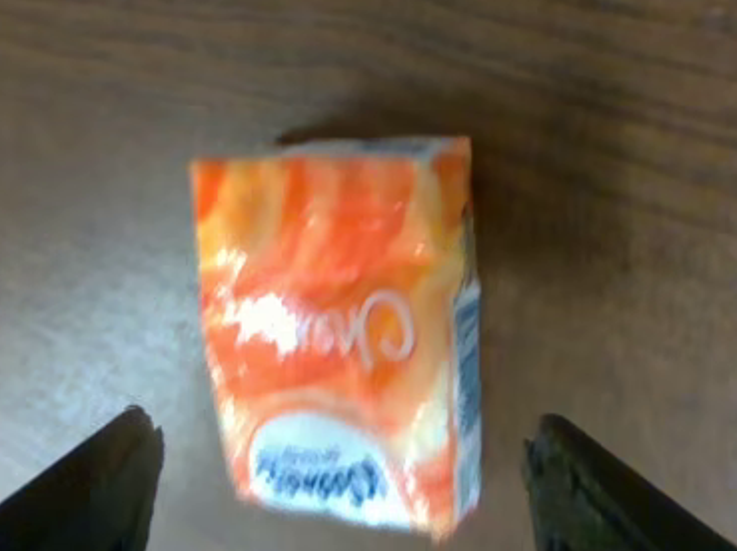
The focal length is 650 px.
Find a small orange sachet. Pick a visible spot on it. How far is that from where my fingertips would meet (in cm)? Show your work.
Where the fingertips would meet: pixel (338, 446), depth ≈ 9.5 cm
Small orange sachet: pixel (338, 282), depth ≈ 11.6 cm
Ahead = object depth − fingertip depth = 11.6 − 9.5 = 2.1 cm
Right of the fingertips ≈ 0.0 cm
Down from the fingertips ≈ -2.2 cm
Straight-line distance = √(ahead² + right² + down²) = √(2.1² + 0.0² + (-2.2)²) = 3.0 cm
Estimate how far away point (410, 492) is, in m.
0.118
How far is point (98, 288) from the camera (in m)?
0.197
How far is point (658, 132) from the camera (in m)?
0.111
